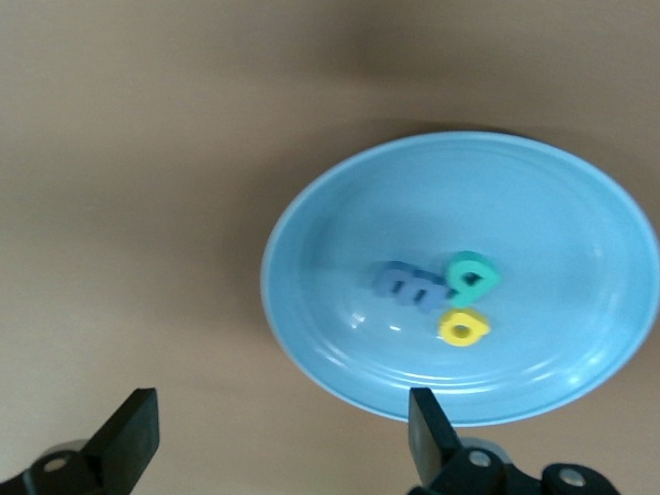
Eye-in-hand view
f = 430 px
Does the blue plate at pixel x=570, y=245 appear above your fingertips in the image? yes
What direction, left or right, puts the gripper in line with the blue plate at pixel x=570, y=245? right
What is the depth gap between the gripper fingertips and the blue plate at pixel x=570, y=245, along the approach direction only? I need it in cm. 4.8 cm
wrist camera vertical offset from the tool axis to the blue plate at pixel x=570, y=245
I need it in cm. up by 5.4 cm
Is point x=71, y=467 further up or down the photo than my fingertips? down
